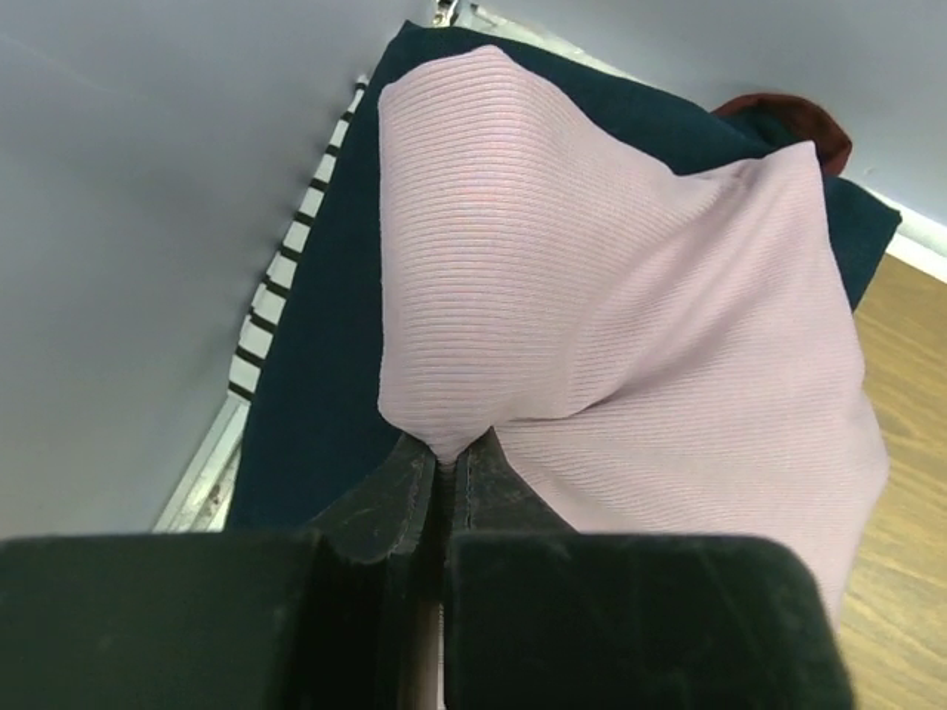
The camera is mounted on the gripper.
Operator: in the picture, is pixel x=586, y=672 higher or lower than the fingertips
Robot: lower
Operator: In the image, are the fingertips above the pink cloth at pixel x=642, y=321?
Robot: no
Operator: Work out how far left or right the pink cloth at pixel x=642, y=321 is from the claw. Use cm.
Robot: right: 5.4cm
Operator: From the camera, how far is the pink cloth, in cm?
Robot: 16.8cm
